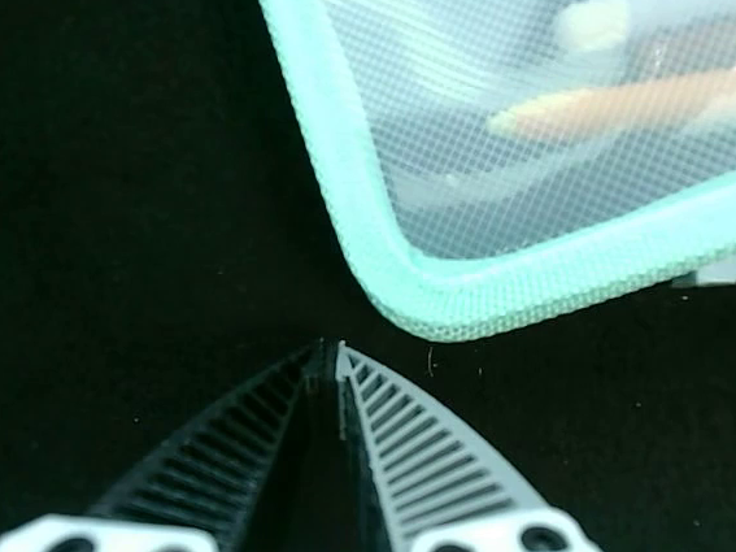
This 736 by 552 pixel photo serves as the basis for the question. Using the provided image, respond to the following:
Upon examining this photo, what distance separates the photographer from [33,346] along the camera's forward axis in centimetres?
14.8

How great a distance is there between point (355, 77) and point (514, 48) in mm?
39

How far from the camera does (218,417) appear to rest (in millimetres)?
107

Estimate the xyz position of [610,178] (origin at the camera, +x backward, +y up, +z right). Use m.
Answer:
(-0.139, 0.023, 0.057)

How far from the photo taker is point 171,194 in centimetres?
14.6

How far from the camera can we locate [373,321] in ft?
0.478

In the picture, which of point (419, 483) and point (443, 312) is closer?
point (419, 483)

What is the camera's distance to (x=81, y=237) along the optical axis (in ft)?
0.482

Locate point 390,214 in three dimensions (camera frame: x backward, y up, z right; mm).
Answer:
(-137, 14, 5)

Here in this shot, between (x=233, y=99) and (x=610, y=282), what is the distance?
99 millimetres

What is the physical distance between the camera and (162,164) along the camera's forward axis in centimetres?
14.6

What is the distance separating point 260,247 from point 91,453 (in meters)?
0.066

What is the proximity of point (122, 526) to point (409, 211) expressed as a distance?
9.1 centimetres

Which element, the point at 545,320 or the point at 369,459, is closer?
the point at 369,459

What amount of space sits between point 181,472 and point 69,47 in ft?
0.367

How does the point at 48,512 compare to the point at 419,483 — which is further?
the point at 48,512

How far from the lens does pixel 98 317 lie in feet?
0.482

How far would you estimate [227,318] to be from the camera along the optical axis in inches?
5.73

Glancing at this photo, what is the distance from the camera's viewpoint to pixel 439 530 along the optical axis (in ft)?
0.255

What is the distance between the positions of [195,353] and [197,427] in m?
0.046

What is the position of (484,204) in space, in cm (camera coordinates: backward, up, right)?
(-14.1, 1.7, 2.8)
